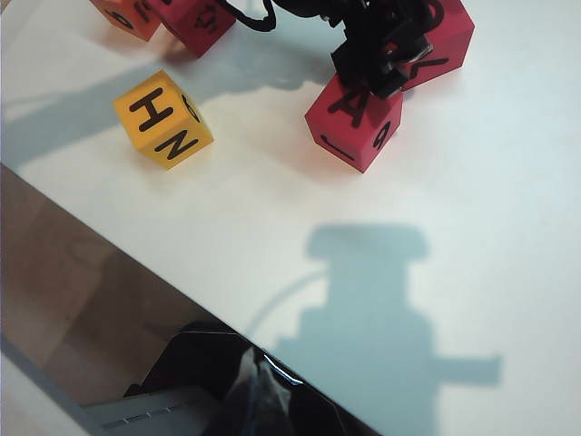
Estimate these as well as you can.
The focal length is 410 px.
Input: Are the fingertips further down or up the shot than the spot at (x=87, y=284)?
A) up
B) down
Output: B) down
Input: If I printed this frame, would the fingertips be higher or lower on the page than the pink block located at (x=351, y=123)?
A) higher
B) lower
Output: B) lower
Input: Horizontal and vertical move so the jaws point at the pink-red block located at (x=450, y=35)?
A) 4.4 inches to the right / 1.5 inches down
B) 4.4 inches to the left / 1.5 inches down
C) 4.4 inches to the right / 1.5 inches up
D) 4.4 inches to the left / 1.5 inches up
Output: C) 4.4 inches to the right / 1.5 inches up
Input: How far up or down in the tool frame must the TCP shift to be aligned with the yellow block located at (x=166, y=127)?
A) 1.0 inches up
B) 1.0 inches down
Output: B) 1.0 inches down
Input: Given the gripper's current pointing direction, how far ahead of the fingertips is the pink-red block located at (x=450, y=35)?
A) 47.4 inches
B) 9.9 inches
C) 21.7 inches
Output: B) 9.9 inches
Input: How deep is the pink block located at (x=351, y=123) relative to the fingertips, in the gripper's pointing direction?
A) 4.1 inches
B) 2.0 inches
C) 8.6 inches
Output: C) 8.6 inches
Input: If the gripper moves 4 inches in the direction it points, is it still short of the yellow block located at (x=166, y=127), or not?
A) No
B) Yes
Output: B) Yes
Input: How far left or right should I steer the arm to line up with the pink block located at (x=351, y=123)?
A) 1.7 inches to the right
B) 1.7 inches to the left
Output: A) 1.7 inches to the right
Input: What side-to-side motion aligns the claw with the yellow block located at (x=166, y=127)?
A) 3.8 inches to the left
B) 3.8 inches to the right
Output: A) 3.8 inches to the left
